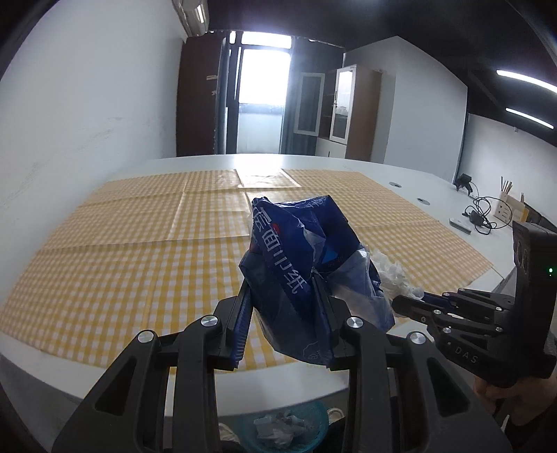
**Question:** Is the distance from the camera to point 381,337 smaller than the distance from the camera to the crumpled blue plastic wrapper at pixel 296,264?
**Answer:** yes

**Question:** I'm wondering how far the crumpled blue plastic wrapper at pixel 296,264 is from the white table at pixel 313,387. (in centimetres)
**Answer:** 17.7 cm

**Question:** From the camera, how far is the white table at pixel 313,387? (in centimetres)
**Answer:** 18.5 cm

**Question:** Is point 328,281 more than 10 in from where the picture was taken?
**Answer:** no

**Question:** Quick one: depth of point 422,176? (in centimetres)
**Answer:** 136.4 cm

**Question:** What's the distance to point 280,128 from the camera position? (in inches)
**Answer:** 131.7 in

